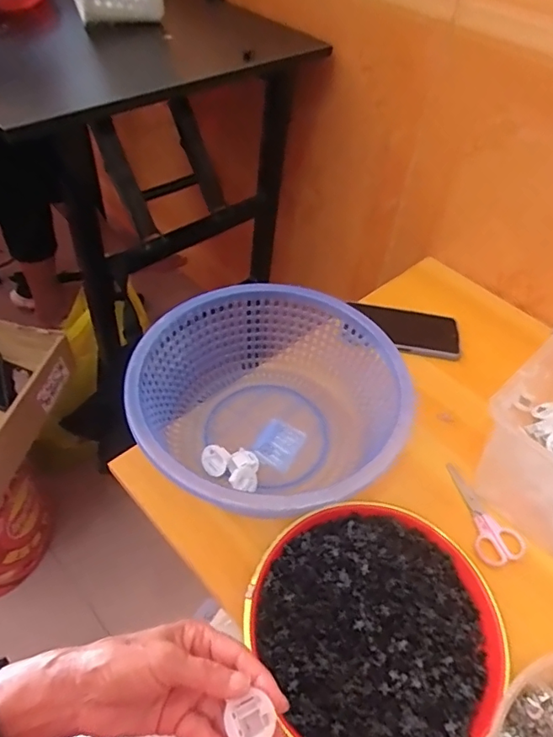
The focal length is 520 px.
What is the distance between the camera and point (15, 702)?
32.0 centimetres

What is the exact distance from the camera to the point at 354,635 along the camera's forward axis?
44.6 centimetres

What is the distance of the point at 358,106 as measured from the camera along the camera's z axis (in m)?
0.882

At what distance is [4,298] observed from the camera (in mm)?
1322

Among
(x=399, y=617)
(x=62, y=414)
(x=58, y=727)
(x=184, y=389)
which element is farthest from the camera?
(x=62, y=414)

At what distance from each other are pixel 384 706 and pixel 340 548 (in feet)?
0.412

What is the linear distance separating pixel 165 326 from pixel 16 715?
34.9 cm

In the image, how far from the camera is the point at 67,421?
3.150ft

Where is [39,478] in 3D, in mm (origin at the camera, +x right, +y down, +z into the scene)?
(-464, 214, 1018)

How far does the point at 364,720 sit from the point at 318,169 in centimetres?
88.0

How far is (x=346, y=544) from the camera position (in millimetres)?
490

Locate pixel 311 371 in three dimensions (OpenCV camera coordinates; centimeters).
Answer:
(4.3, 0.4, 64.7)

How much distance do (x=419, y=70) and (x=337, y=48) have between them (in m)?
0.144

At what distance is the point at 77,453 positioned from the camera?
3.343ft

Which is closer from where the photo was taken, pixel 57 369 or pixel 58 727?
pixel 58 727

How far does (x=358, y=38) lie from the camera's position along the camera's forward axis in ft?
2.672

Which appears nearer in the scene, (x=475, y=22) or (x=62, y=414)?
(x=475, y=22)

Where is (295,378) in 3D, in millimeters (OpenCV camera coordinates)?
(24, 12, 659)

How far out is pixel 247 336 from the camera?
2.087 feet

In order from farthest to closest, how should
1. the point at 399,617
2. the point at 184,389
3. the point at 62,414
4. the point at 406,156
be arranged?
1. the point at 62,414
2. the point at 406,156
3. the point at 184,389
4. the point at 399,617

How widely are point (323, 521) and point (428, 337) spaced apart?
1.119 feet

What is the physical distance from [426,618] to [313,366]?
1.000 feet

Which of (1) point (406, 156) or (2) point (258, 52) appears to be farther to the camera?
(1) point (406, 156)
